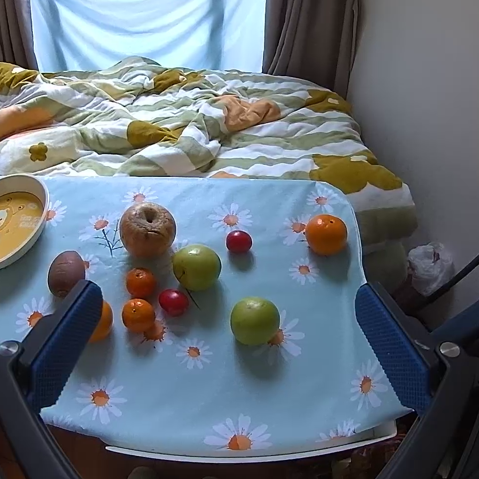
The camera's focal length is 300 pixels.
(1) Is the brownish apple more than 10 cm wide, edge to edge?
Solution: no
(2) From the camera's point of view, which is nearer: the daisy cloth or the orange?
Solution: the daisy cloth
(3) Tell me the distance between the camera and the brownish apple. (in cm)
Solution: 33.6 cm
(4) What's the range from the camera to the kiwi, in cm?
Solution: 31.0 cm
